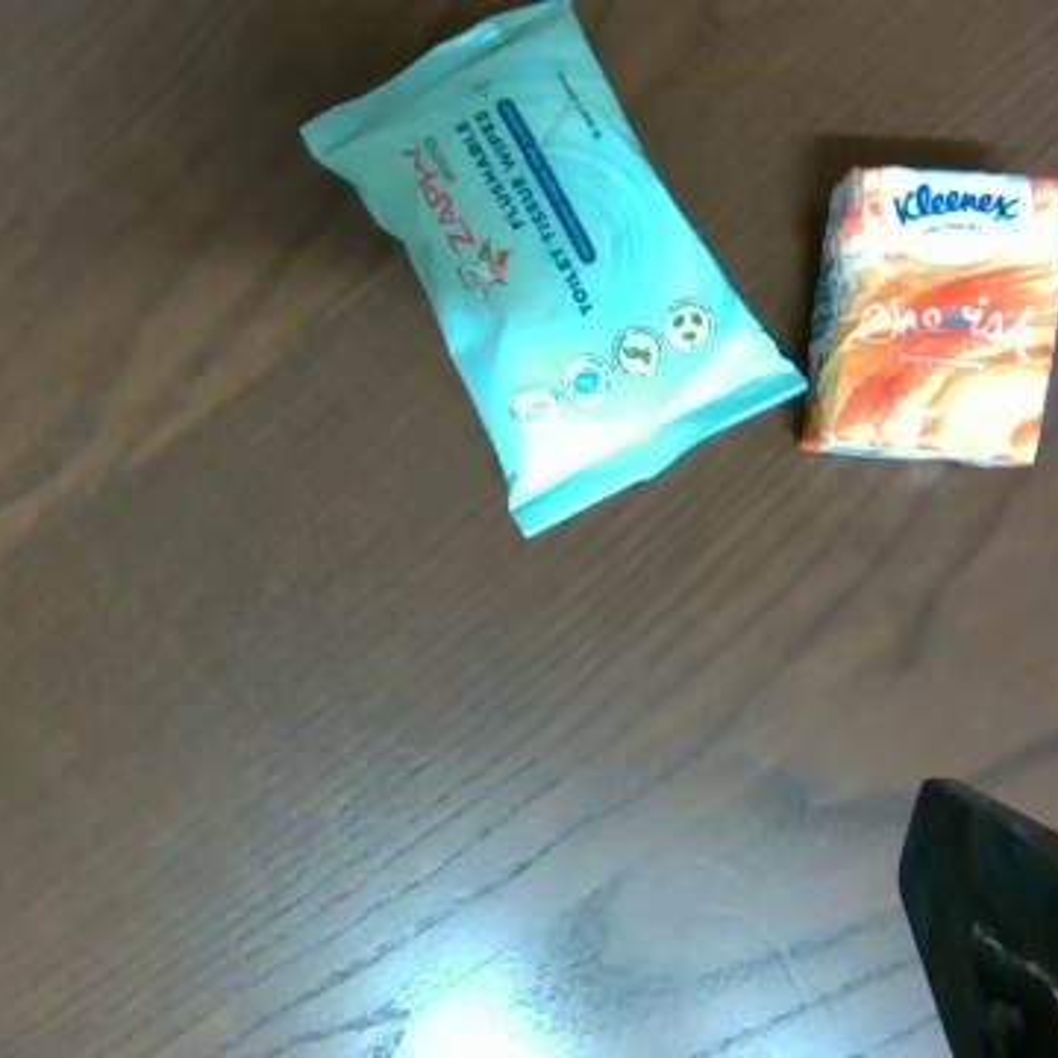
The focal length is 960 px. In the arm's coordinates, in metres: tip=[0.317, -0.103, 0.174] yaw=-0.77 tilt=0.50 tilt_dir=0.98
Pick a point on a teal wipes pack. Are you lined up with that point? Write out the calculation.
Teal wipes pack: pixel (612, 351)
Where the gripper would land: (469, 685)
Error right in the image ≈ 0.038 m
Error up in the image ≈ 0.091 m
Image right, in the arm's axes = (cos(yaw), sin(yaw)) = (cos(-0.77), sin(-0.77)) = (0.718, -0.696)
Image up, in the arm's axes = (-sin(yaw), cos(yaw)) = (0.696, 0.718)
Move = error right * image right + error up * image up = 0.038 * (0.718, -0.696) + 0.091 * (0.696, 0.718) = (0.091, 0.039) m
Target = tip + move = (0.317, -0.103) + (0.091, 0.039) = (0.408, -0.064) m
Distance to move = sqrt(0.091^2 + 0.039^2) = 0.099 m
Lined up (within 0.02 m)? 0.099 >= 0.02, so no
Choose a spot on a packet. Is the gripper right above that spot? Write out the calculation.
Packet: pixel (947, 239)
Where the gripper would land: (469, 685)
Error right in the image ≈ 0.122 m
Error up in the image ≈ 0.117 m
Image right, in the arm's axes = (cos(yaw), sin(yaw)) = (cos(-0.77), sin(-0.77)) = (0.718, -0.696)
Image up, in the arm's axes = (-sin(yaw), cos(yaw)) = (0.696, 0.718)
Move = error right * image right + error up * image up = 0.122 * (0.718, -0.696) + 0.117 * (0.696, 0.718) = (0.169, -0.001) m
Target = tip + move = (0.317, -0.103) + (0.169, -0.001) = (0.486, -0.104) m
Distance to move = sqrt(0.169^2 + (-0.001)^2) = 0.169 m
Lined up (within 0.02 m)? 0.169 >= 0.02, so no
